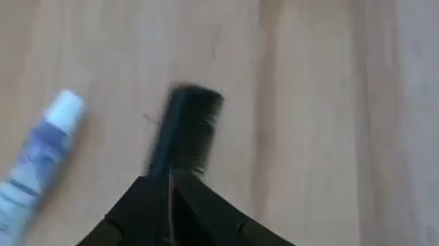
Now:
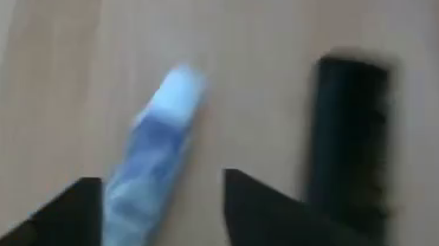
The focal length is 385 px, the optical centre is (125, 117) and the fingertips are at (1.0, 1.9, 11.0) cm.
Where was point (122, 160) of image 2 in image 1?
[20, 150]
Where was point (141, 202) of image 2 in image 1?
[29, 180]
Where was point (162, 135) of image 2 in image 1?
[47, 136]
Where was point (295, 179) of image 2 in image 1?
[143, 164]
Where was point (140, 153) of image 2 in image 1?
[31, 147]
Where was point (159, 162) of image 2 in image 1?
[44, 153]
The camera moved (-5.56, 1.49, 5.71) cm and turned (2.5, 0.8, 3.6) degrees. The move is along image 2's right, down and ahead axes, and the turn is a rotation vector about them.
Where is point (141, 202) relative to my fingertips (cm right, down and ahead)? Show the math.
Match in image 1: (29, 180)
Lens distortion: small
With the camera's turn undone = (29, 180) rotated by (-2.5, -0.8, -3.6) degrees = (27, 204)
Disparity in x = 27 - 141 = -114 px
Pixels from centre = 27 - 125 = -98 px
Depth = (focal length * move right - pixels from centre * move ahead) / disparity = (385 * (-5.56) - (-98) * 5.71) / (-114) = (-2140.6 - (-559.58)) / (-114) = -1581.02 / (-114) = 13.9 cm
Right of the camera = (x - centre x) * depth / focal length = (141 - 125) * 13.9 / 385 = 0.6 cm
Down from the camera = (y - centre y) * depth / focal length = (202 - 117) * 13.9 / 385 = 3.1 cm
Offset = (right, down, depth) - fingertips = (0.6, 3.1, 13.9) - (1.0, 1.9, 11.0) = (-0.4, 1.2, 2.9) cm
Would the fingertips close on that exact spot? no
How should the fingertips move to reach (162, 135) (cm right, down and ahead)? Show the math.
Match in image 1: (47, 136)
Lens distortion: small
With the camera's turn undone = (47, 136) rotated by (-2.5, -0.8, -3.6) degrees = (43, 158)
Disparity in x = 43 - 162 = -119 px
Pixels from centre = 43 - 125 = -82 px
Depth = (focal length * move right - pixels from centre * move ahead) / disparity = (385 * (-5.56) - (-82) * 5.71) / (-119) = (-2140.6 - (-468.22)) / (-119) = -1672.38 / (-119) = 14.1 cm
Right of the camera = (x - centre x) * depth / focal length = (162 - 125) * 14.1 / 385 = 1.4 cm
Down from the camera = (y - centre y) * depth / focal length = (135 - 117) * 14.1 / 385 = 0.7 cm
Offset = (right, down, depth) - fingertips = (1.4, 0.7, 14.1) - (1.0, 1.9, 11.0) = (0.4, -1.2, 3.1) cm
Would the fingertips close on that exact spot? no
